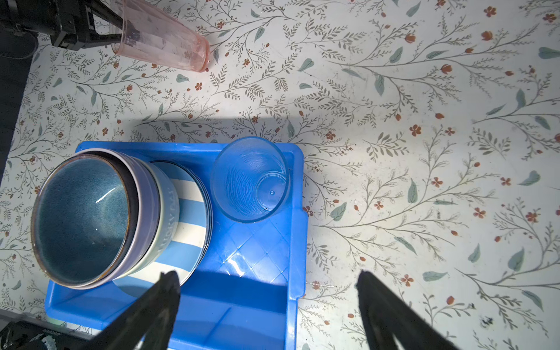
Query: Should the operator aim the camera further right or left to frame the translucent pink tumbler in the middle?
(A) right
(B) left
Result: B
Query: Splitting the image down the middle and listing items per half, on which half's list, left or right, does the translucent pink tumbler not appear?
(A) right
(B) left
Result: A
